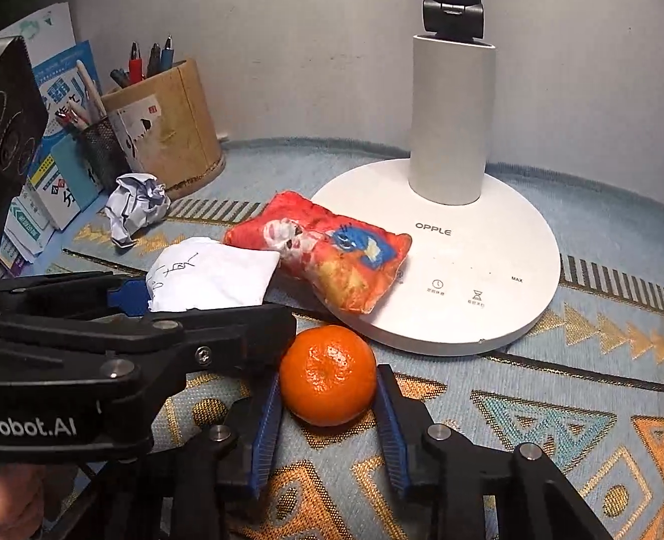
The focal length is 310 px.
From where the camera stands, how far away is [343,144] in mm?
263

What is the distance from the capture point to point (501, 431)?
0.339 ft

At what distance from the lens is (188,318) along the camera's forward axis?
3.20 inches

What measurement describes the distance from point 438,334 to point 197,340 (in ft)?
0.306

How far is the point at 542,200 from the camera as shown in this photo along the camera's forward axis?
0.658ft

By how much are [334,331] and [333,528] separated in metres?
0.078

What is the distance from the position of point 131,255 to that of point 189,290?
0.152m

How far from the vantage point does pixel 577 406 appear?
101 millimetres

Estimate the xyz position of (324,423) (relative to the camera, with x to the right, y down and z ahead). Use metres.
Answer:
(-0.002, 0.056, 0.104)

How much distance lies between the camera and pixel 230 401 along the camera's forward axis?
4.98 inches

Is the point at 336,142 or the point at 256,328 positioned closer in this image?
the point at 256,328

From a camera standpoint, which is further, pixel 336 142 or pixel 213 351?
pixel 336 142

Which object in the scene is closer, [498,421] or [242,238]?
[498,421]

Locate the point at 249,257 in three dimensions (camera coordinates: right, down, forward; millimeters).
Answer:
(-33, -5, 120)

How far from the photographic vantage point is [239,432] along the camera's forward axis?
7.7 centimetres

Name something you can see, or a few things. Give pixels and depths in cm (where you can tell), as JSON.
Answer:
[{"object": "mandarin", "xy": [328, 374], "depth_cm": 10.2}, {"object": "patterned cloth", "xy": [572, 416], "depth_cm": 9.9}, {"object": "booklets", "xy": [60, 139]}, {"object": "pen holder", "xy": [170, 124], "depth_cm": 21.3}]

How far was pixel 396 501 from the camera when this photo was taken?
91 millimetres

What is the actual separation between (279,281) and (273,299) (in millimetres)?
13
